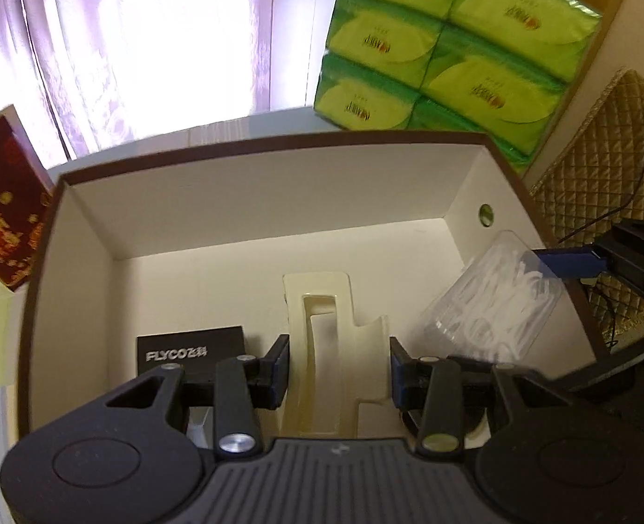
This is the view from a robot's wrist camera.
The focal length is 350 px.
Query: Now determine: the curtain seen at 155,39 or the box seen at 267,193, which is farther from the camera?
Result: curtain
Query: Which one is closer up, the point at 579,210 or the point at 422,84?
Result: point at 422,84
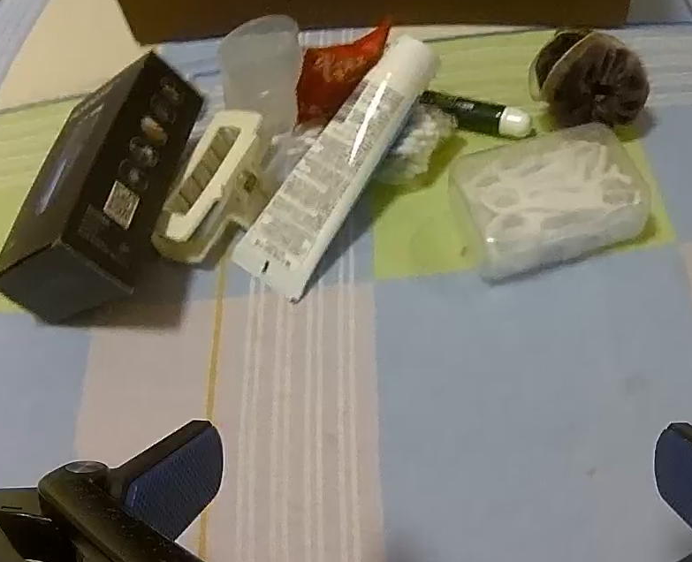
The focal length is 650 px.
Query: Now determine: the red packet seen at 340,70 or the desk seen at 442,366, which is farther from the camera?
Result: red packet
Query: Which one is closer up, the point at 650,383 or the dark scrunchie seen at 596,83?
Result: point at 650,383
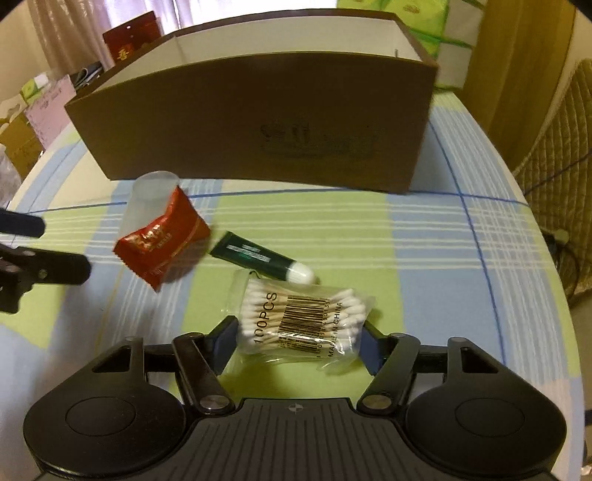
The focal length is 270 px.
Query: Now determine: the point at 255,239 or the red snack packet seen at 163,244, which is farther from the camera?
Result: point at 255,239
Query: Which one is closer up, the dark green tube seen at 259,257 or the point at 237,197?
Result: dark green tube seen at 259,257
